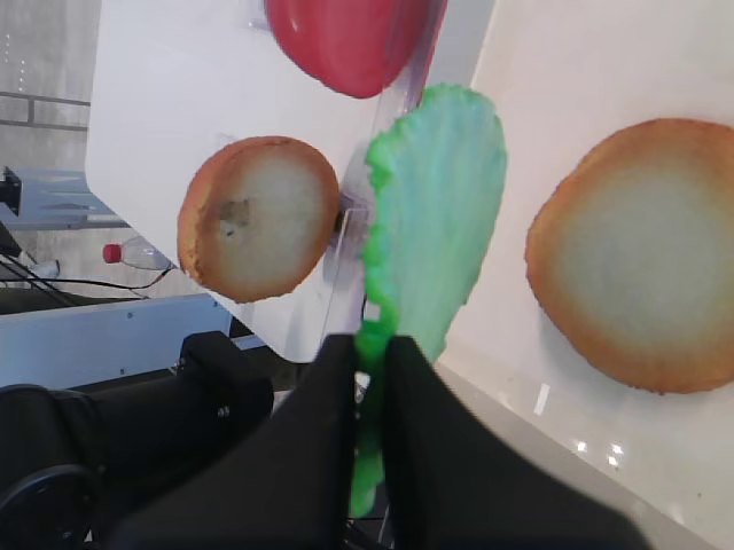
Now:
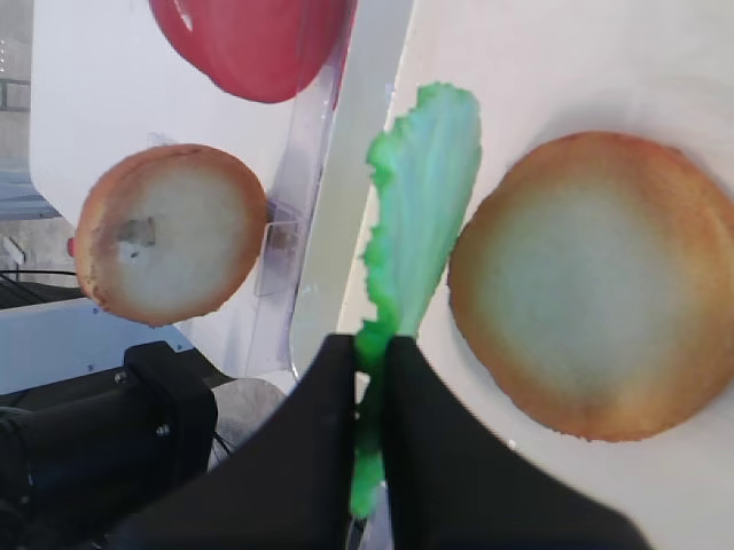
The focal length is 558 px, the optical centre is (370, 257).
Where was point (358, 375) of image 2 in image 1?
moved
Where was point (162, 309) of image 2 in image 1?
[247, 287]
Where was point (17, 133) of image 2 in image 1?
[43, 148]
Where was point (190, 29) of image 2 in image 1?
[296, 29]
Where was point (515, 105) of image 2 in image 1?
[589, 100]
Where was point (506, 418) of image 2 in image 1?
[575, 384]
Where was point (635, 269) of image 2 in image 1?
[709, 237]
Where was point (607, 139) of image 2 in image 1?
[681, 124]
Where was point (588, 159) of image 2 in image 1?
[665, 142]
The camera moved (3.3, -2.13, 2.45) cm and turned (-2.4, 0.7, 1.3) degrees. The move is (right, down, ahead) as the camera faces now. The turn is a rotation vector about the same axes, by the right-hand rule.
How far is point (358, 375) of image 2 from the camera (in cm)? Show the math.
In image 1: it moved, so can't triangulate
Depth by eye: about 11.6 cm
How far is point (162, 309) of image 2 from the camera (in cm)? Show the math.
In image 1: (247, 287)
Lens distortion: small
With the camera's turn undone = (247, 287) rotated by (2.4, -0.7, -1.3) degrees = (240, 267)
Shift in x = 240 - 162 = 78 px
Pixels from centre = 240 - 370 = -130 px
Depth = (focal length * move right - pixels from centre * move ahead) / shift = (558 * 3.3 - (-130) * 2.45) / 78 = (1841.4 - (-318.5)) / 78 = 2159.9 / 78 = 27.7 cm
